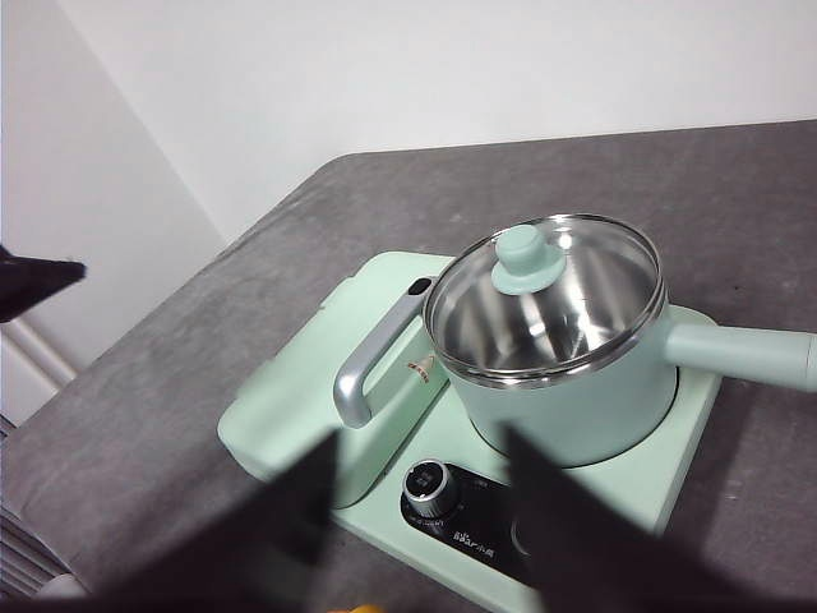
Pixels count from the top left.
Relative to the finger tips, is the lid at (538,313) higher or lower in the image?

The lid at (538,313) is higher in the image.

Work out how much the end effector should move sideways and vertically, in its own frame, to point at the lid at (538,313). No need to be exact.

To line the gripper up with the lid at (538,313) in its own frame, it should move 8 centimetres right and 7 centimetres down.

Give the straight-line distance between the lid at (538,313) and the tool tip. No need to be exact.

The straight-line distance between the gripper tips and the lid at (538,313) is 26 centimetres.

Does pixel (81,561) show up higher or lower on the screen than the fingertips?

Pixel (81,561) is lower in the picture.

